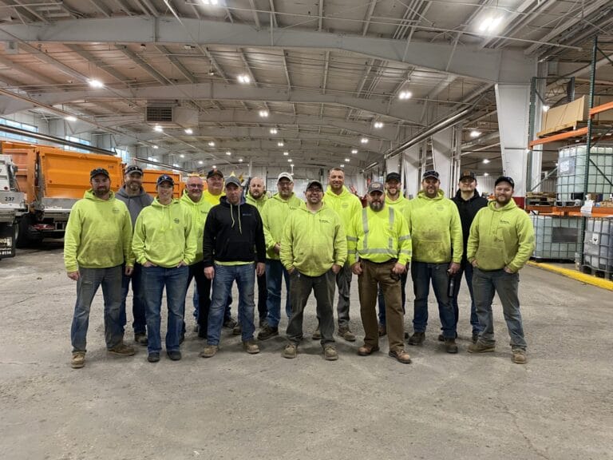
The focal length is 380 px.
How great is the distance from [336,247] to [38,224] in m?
12.1

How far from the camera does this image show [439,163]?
18.4 metres

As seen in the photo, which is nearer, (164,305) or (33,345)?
(33,345)

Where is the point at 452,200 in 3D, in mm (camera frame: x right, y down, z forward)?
(1870, -374, 4832)

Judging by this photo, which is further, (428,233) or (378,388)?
(428,233)

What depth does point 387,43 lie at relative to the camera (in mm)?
11117

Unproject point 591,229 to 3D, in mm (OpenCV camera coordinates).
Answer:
(6859, -10, 9047)

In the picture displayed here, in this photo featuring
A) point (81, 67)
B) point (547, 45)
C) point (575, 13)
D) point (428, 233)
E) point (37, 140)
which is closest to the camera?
point (428, 233)

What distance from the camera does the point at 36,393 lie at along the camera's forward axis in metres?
3.39

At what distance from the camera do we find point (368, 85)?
15.5 meters

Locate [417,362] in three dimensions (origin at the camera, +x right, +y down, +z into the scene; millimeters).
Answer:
(1212, 1456, 4125)

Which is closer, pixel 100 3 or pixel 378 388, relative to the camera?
pixel 378 388

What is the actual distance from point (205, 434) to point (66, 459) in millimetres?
895

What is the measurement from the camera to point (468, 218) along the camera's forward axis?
477 cm

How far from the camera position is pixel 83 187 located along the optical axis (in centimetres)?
1284

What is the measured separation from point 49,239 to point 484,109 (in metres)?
19.9

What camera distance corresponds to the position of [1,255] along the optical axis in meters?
9.52

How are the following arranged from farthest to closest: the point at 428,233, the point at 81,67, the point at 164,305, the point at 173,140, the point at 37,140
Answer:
the point at 173,140 → the point at 37,140 → the point at 81,67 → the point at 164,305 → the point at 428,233

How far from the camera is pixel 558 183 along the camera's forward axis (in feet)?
34.8

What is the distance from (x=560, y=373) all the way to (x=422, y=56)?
1000cm

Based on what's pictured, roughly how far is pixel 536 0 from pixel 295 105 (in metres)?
12.6

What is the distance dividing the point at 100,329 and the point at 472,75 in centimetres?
1191

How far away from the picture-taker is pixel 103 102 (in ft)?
63.5
